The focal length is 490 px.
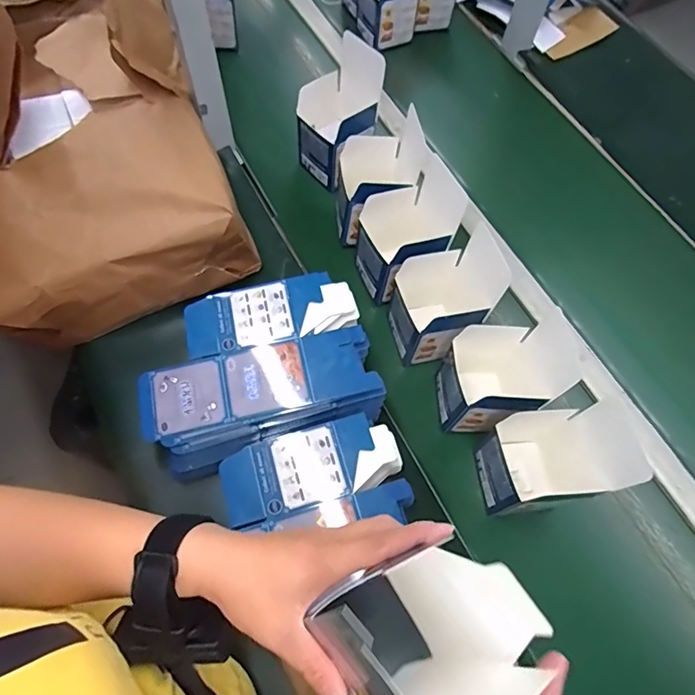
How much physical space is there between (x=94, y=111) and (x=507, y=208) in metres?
0.67

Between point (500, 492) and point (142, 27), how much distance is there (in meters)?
0.70

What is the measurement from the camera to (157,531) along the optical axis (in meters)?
0.31

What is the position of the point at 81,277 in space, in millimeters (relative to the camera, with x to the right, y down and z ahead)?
(-302, -79, 559)

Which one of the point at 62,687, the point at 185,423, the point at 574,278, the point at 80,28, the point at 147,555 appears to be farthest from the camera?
the point at 574,278

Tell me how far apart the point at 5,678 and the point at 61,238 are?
1.586ft

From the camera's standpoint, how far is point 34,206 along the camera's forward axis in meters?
0.58

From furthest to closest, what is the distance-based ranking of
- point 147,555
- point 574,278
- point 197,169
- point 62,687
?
1. point 574,278
2. point 197,169
3. point 147,555
4. point 62,687

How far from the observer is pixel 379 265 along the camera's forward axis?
2.043 feet

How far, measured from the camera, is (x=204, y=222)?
0.58 meters

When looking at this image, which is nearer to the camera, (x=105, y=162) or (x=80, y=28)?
(x=105, y=162)

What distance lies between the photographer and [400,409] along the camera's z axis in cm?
65.0

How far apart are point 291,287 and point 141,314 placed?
0.669 ft

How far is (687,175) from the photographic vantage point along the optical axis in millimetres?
815

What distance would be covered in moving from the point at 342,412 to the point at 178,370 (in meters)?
0.19

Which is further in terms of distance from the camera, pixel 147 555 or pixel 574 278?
pixel 574 278

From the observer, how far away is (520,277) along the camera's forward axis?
68.2cm

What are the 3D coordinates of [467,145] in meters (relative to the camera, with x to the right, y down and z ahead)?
(0.214, -0.363, 0.882)

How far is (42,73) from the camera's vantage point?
0.79 m

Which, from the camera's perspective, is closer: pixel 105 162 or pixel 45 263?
pixel 45 263

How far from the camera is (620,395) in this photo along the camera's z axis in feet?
2.08

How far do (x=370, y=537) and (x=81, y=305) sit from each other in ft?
1.53

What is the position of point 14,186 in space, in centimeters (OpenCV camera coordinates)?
(-40.5, -19.6, 59.8)
